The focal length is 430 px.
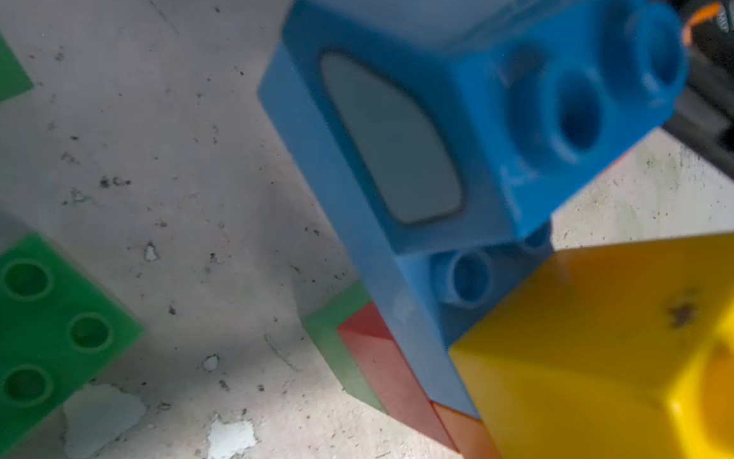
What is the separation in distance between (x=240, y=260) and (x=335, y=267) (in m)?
0.032

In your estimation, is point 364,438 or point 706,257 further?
point 364,438

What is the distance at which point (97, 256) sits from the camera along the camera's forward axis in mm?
138

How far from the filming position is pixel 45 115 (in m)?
0.139

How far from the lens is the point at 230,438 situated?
0.142 meters

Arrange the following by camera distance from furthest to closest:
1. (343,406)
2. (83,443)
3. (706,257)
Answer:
1. (343,406)
2. (83,443)
3. (706,257)

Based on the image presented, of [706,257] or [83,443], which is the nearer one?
[706,257]

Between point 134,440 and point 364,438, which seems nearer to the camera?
point 134,440

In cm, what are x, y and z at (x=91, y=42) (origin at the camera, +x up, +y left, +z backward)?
(4.6, 7.3, -14.6)

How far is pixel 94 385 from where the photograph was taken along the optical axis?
133mm

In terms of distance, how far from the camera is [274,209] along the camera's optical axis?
0.157 meters

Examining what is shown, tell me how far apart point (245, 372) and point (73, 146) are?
0.248 feet

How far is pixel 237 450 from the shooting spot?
143mm

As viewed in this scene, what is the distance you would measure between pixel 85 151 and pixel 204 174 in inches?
1.13

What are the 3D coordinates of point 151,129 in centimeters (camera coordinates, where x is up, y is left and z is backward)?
(2.6, 6.1, -14.8)

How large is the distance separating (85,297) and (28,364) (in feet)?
0.059

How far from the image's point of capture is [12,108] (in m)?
0.137

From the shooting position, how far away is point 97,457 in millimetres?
130

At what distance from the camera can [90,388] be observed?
0.435 feet

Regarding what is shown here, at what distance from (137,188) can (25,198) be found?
24 mm

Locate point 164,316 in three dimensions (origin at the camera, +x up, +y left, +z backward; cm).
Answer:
(-2.6, 6.0, -14.1)

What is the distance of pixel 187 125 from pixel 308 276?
2.20 inches

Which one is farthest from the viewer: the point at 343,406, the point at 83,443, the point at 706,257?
the point at 343,406
